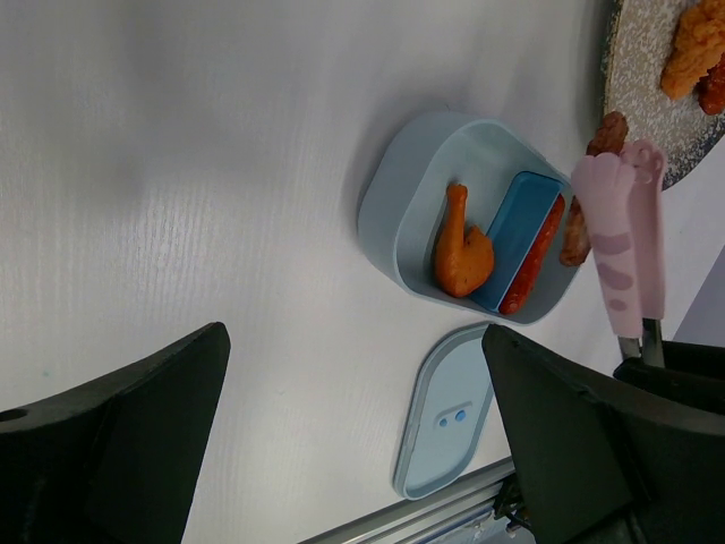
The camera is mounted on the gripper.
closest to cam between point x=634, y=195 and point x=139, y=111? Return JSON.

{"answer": "point x=139, y=111"}

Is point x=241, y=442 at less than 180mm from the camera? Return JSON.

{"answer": false}

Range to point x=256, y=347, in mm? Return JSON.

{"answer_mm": 252}

